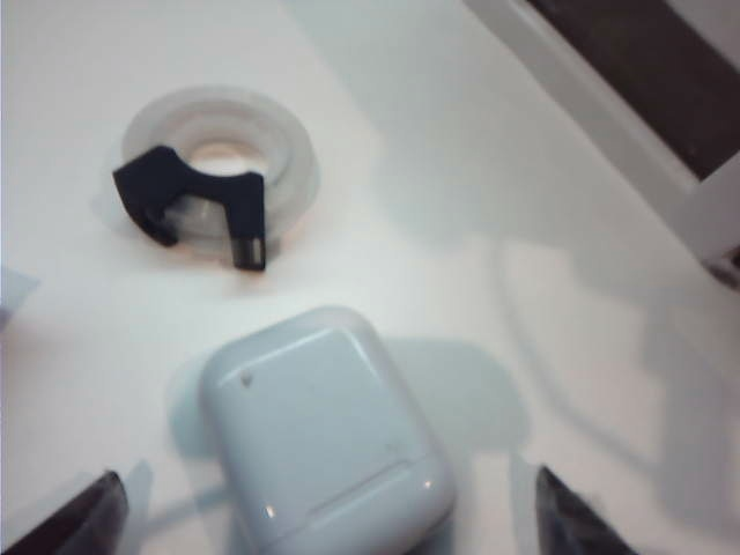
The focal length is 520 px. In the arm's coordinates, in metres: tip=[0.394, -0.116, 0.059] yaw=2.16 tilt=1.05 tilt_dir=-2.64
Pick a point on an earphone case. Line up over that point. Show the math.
Earphone case: pixel (324, 439)
Going straight down, the gripper lands at: (326, 494)
Offset right in the image ≈ -0.002 m
Offset up in the image ≈ 0.010 m
Image right, in the arm's axes = (cos(yaw), sin(yaw)) = (cos(2.16), sin(2.16)) = (-0.556, 0.831)
Image up, in the arm's axes = (-sin(yaw), cos(yaw)) = (-0.831, -0.556)
Move = offset right * image right + offset up * image up = -0.002 * (-0.556, 0.831) + 0.010 * (-0.831, -0.556) = (-0.007, -0.007) m
Target = tip + move = (0.394, -0.116) + (-0.007, -0.007) = (0.387, -0.123) m
Distance to move = sqrt((-0.007)^2 + (-0.007)^2) = 0.010 m
Lined up before the move (within 0.02 m)? 0.010 < 0.02, so yes
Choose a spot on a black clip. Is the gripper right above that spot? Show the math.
Black clip: pixel (217, 190)
Going straight down, the gripper lands at: (326, 494)
Offset right in the image ≈ -0.032 m
Offset up in the image ≈ 0.069 m
Image right, in the arm's axes = (cos(yaw), sin(yaw)) = (cos(2.16), sin(2.16)) = (-0.556, 0.831)
Image up, in the arm's axes = (-sin(yaw), cos(yaw)) = (-0.831, -0.556)
Move = offset right * image right + offset up * image up = -0.032 * (-0.556, 0.831) + 0.069 * (-0.831, -0.556) = (-0.040, -0.065) m
Target = tip + move = (0.394, -0.116) + (-0.040, -0.065) = (0.354, -0.181) m
Distance to move = sqrt((-0.040)^2 + (-0.065)^2) = 0.076 m
Lined up (within 0.02 m)? 0.076 >= 0.02, so no
